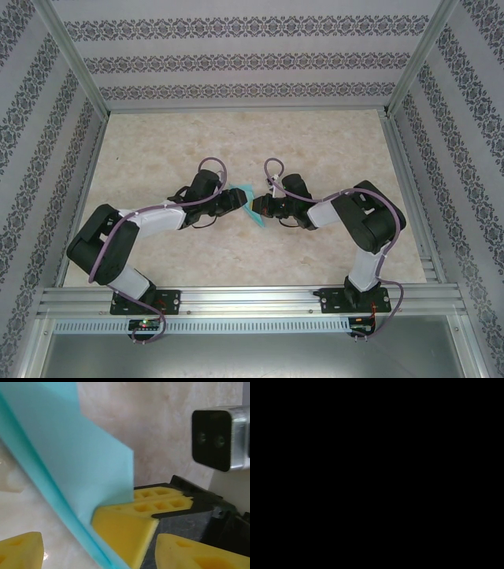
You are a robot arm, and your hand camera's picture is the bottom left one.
How far sideways, vertically and forward or back is the paper plane at (x=64, y=459) from the tool tip (centimeters)? Answer in JSON. Use signs: + is right and down and forward.

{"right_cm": -2.0, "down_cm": -2.3, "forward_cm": 4.0}

